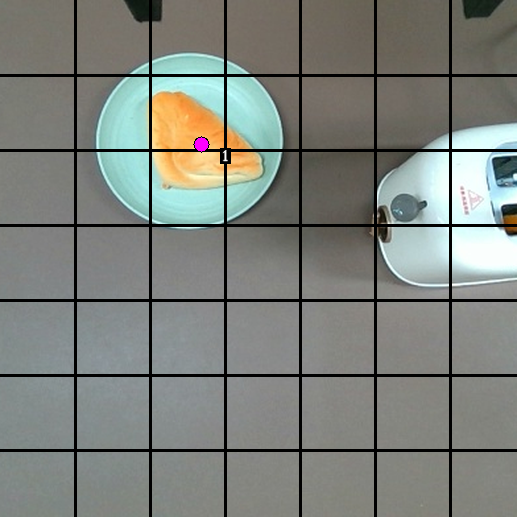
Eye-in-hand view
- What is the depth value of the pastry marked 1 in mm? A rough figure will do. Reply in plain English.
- Somewhere near 522 mm.
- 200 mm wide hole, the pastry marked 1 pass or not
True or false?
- True.
